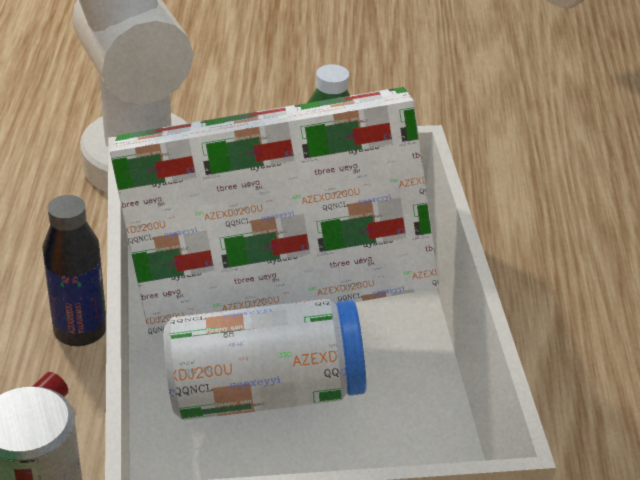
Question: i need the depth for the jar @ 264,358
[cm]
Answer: 93.5

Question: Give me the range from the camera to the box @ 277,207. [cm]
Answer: 100.5

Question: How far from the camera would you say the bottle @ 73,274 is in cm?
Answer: 103.3

